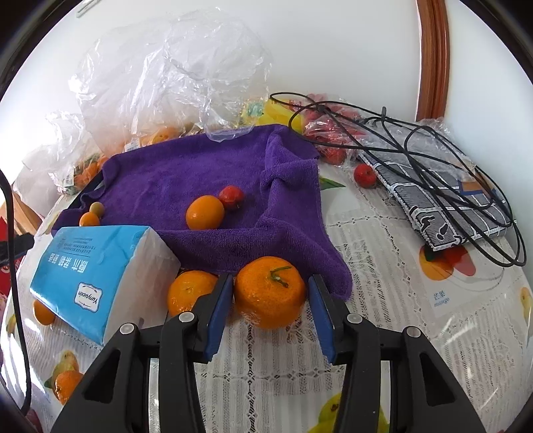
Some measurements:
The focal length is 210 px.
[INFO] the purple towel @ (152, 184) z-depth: 10.2 inches
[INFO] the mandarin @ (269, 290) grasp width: 1.5 inches
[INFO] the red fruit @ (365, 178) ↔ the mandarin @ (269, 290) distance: 6.9 inches
